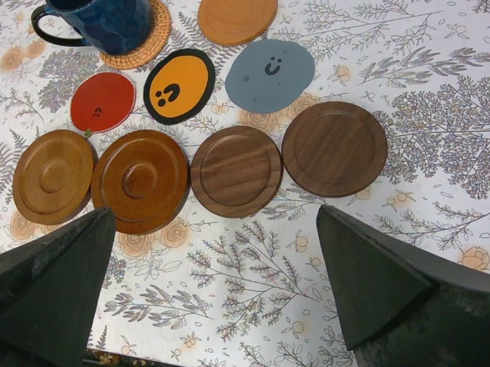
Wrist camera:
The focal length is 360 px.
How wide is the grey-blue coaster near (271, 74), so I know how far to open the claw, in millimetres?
It's about 86 millimetres across.
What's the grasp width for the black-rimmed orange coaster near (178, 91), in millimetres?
Close to 88 millimetres.
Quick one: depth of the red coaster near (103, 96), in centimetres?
Maybe 42.1 centimetres.
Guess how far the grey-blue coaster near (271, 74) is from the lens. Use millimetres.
It's 365 millimetres away.
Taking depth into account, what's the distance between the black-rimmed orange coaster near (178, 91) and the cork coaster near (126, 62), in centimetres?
Approximately 8.3 centimetres.
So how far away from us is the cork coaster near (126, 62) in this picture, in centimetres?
It's about 42.3 centimetres away.
